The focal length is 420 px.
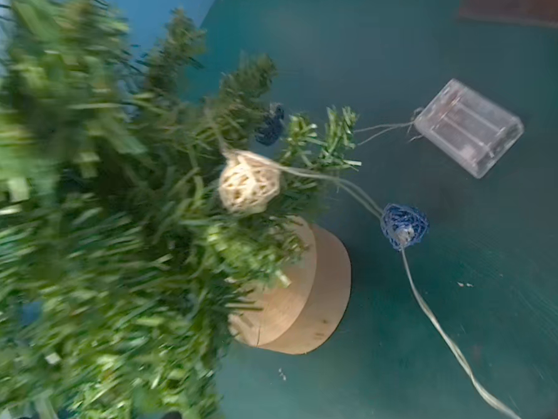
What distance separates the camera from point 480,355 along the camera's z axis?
26.3 cm

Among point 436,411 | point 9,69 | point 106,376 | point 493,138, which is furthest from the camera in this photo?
point 493,138

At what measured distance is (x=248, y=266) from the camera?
0.695ft

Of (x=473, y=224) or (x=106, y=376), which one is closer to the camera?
(x=106, y=376)

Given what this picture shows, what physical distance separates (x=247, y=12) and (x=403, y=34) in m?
0.35

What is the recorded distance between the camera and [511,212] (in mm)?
282

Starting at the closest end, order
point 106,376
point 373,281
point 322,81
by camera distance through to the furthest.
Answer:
point 106,376 → point 373,281 → point 322,81

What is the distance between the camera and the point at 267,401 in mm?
375

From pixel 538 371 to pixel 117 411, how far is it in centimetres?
23.6

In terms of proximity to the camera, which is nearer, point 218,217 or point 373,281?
point 218,217

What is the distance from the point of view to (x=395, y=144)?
0.38m

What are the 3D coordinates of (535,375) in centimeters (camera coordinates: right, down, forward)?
(15.8, 9.5, 23.5)

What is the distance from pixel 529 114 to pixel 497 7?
0.391 feet

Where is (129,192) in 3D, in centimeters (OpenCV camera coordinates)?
(-6.7, -0.8, 21.5)

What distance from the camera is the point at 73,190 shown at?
0.20 metres

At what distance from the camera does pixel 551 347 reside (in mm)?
234

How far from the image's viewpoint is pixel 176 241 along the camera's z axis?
8.57 inches

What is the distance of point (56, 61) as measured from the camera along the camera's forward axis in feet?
0.61

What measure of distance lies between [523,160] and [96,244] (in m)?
0.28

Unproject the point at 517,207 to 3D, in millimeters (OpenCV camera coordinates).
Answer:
(174, -1, 279)

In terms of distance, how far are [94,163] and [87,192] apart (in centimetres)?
1.3

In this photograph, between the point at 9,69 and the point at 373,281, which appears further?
the point at 373,281

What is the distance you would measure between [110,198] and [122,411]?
9.8 centimetres
